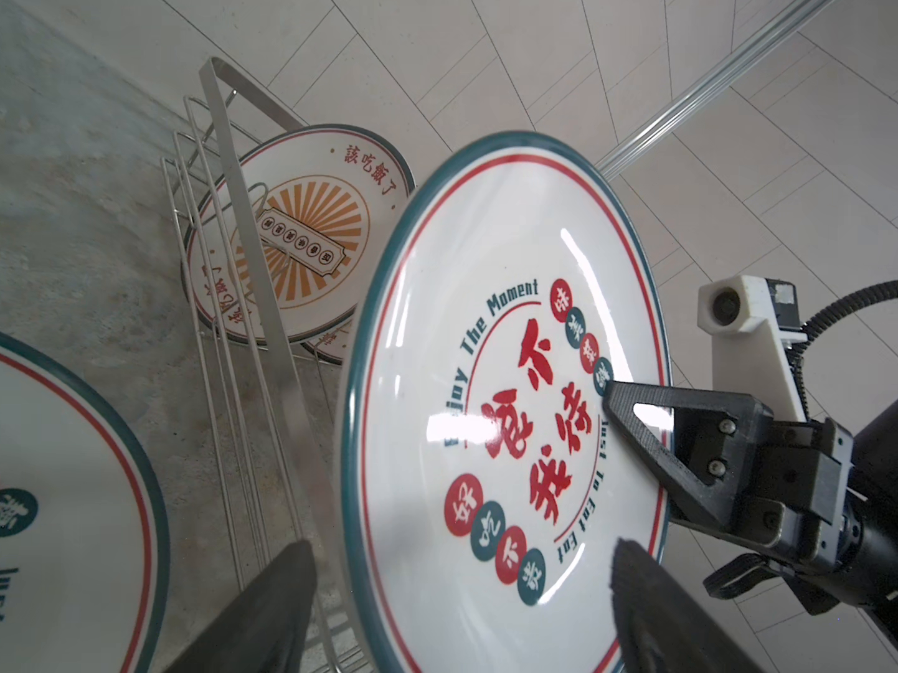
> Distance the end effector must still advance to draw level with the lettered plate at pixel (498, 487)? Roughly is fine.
2 in in the pointing direction.
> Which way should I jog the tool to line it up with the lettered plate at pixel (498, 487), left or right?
Confirmed: right.
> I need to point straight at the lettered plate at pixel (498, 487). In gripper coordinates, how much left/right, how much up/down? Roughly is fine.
Go 1 in to the right and 1 in down.
